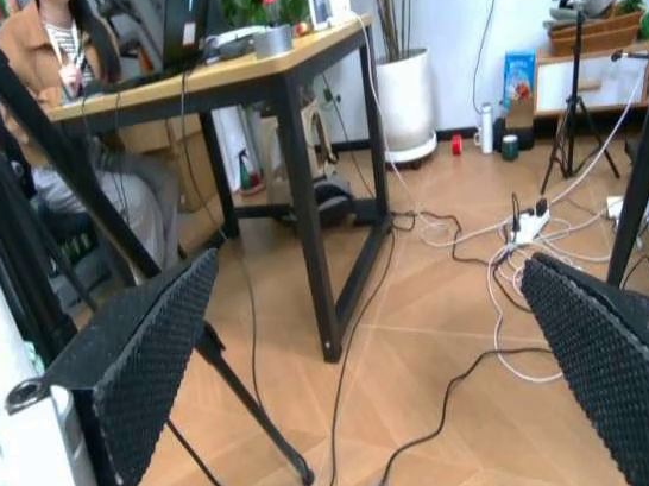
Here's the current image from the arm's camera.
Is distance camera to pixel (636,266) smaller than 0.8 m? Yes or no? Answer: no
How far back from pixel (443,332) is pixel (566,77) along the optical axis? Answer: 0.70 m
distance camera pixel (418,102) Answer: 2.28 m
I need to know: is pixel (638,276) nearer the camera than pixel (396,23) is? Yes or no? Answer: yes
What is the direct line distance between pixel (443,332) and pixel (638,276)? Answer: 0.66 m
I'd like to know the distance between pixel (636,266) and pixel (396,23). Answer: 1.61 m
